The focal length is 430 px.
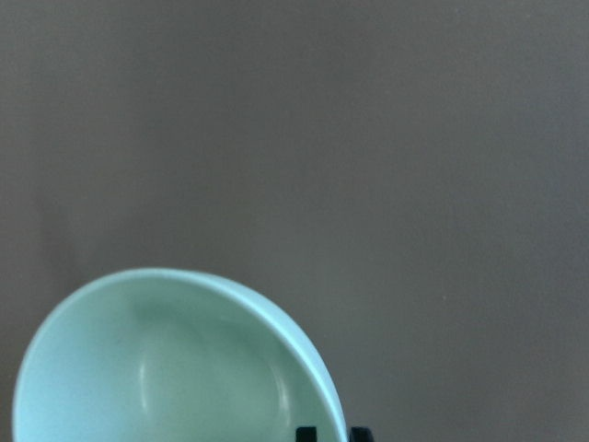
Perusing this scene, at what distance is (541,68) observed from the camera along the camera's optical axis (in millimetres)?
170

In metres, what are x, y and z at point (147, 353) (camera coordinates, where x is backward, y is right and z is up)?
(-0.200, -0.070, -0.063)

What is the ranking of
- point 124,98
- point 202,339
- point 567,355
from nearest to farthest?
point 567,355 < point 202,339 < point 124,98

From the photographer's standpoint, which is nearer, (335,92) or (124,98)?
(335,92)

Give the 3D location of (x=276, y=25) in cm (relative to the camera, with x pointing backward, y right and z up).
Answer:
(-19.7, -0.9, 9.0)

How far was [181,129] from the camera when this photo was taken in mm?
210

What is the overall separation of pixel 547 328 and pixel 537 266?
0.082ft

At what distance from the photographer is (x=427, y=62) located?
0.593ft

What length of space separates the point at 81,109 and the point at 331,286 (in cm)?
16.1

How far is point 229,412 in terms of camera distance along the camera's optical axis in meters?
0.20

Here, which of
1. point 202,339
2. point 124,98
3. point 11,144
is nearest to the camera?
point 202,339

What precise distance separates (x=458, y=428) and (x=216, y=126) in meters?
0.17

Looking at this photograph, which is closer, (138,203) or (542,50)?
(542,50)

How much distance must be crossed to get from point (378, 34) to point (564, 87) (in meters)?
0.08

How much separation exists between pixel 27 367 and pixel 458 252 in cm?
18.4

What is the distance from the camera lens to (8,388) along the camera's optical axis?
242 mm

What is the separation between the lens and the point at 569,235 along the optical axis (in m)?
0.17

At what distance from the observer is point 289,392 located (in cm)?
19.4

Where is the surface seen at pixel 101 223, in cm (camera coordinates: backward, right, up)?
(-22.2, -10.1, -0.2)

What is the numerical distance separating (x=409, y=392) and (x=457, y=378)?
21 mm

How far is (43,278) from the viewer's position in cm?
23.3

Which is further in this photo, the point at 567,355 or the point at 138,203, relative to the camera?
the point at 138,203

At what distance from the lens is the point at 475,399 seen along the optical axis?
0.18m
